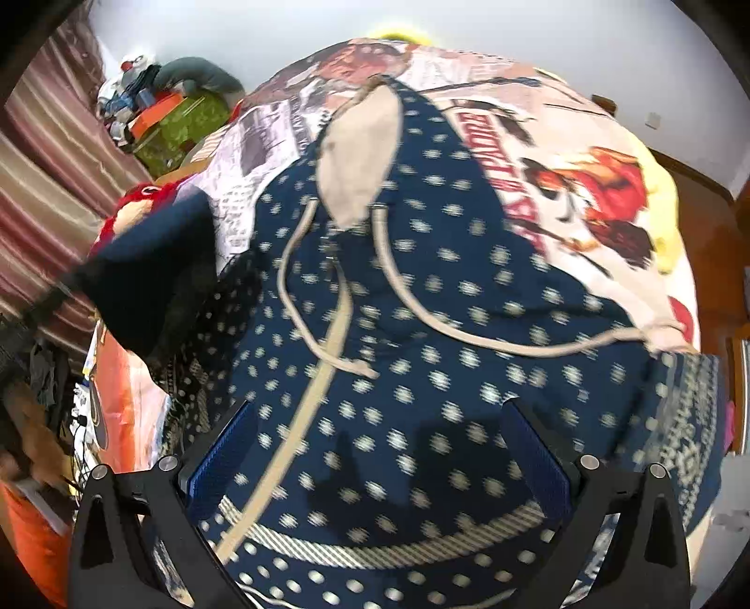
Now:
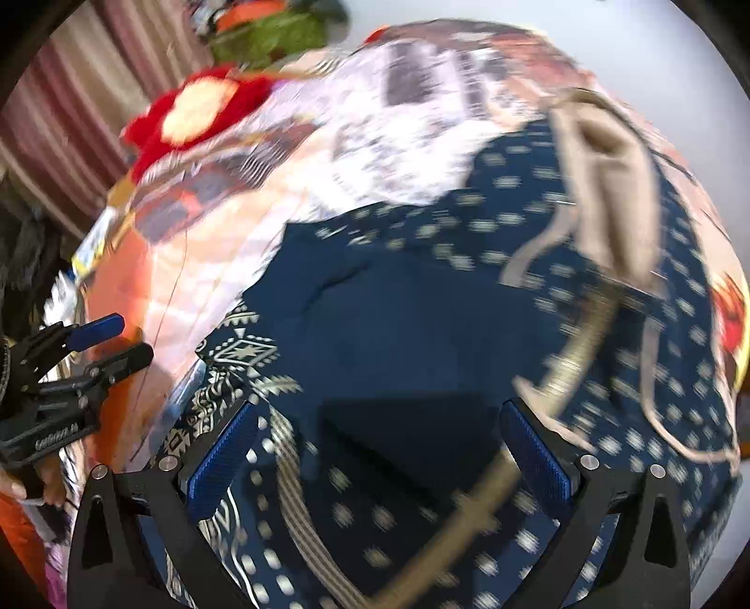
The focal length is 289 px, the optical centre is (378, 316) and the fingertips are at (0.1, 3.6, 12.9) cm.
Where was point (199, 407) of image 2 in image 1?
[169, 423]
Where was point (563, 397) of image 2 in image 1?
[340, 337]
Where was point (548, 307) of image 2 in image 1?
[312, 279]
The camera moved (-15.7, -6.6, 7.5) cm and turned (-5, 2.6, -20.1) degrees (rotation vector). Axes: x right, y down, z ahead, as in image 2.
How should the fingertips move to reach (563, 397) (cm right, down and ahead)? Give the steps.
Match in image 1: (340, 337)
Lens distortion: too large to triangulate
Depth by eye: about 15.1 cm
Right of the camera: about 11.8 cm
Down from the camera: about 5.2 cm
Offset = (right, down, depth) - fingertips = (11.8, 5.2, 15.1) - (0.1, 3.6, 12.9) = (11.7, 1.6, 2.2) cm
Would the fingertips close on that exact spot? no
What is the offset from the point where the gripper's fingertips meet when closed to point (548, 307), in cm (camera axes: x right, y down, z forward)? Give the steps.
Match in image 1: (312, 279)
Lens distortion: too large to triangulate
Depth by eye: about 16.1 cm
Right of the camera: about 10.8 cm
Down from the camera: about -0.5 cm
Offset = (right, down, depth) - fingertips = (10.8, -0.5, 16.1) - (0.1, 3.6, 12.9) = (10.7, -4.1, 3.2) cm
Would the fingertips close on that exact spot? no
